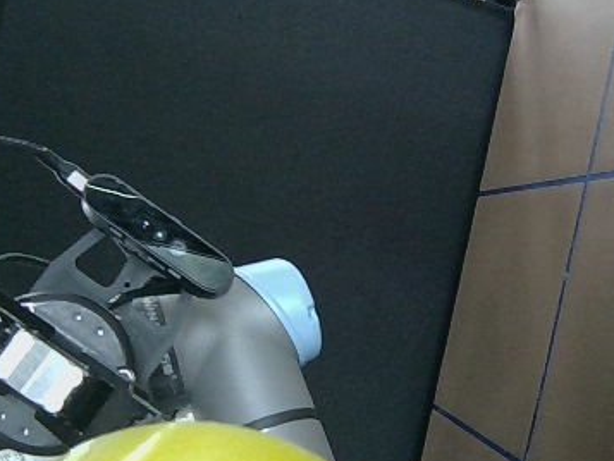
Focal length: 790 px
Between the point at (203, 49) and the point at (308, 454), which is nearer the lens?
the point at (308, 454)

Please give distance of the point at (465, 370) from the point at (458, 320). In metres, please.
roughly 0.11m

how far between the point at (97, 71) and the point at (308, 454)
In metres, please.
roughly 1.32m

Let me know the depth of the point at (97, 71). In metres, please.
roughly 1.38m

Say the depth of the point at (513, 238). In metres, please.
roughly 1.26m

